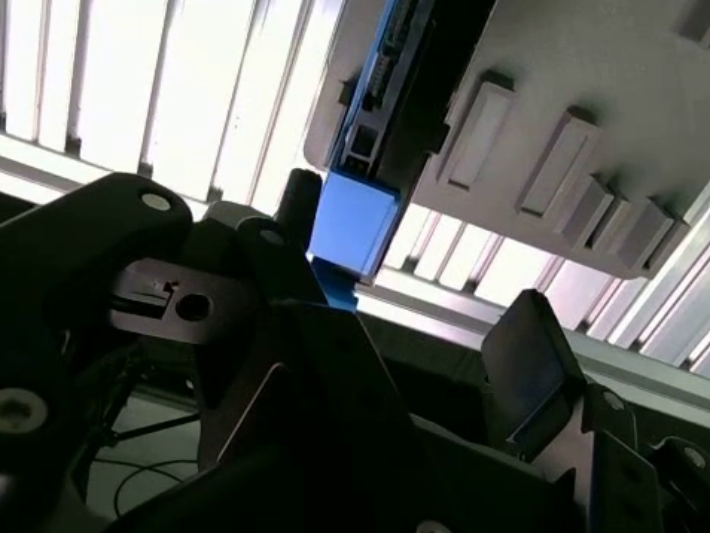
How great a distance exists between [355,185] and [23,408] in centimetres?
11.1

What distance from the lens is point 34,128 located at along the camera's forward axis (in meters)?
0.324

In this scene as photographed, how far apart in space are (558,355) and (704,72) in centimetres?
22.7

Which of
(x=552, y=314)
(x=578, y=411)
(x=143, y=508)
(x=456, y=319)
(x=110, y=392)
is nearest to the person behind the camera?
(x=143, y=508)

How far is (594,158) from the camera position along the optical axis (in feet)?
0.998

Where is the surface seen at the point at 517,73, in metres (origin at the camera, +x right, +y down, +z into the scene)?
(0.078, -0.092, 0.285)

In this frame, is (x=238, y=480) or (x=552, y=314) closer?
(x=238, y=480)

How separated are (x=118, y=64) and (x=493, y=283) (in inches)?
9.29

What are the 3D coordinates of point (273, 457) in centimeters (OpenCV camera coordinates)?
(-1.0, 2.5, 7.5)

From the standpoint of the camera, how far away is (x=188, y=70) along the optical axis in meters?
0.304

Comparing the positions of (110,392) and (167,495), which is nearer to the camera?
(167,495)

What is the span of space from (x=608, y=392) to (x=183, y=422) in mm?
1316

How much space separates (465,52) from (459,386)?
1.310 meters

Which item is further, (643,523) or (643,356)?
(643,356)

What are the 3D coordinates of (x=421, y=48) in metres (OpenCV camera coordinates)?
(0.016, -0.053, 0.146)

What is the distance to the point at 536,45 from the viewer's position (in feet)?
0.914

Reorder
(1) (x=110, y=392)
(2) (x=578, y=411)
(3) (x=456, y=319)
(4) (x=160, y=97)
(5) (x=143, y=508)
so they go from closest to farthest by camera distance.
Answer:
(5) (x=143, y=508)
(2) (x=578, y=411)
(4) (x=160, y=97)
(3) (x=456, y=319)
(1) (x=110, y=392)

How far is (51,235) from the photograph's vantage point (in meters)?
0.086

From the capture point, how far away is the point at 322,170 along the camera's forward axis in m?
0.318

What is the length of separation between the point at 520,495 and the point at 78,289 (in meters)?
0.070

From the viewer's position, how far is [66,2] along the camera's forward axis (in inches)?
11.48

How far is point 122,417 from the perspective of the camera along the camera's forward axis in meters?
1.322

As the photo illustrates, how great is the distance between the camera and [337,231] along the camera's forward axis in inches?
6.58
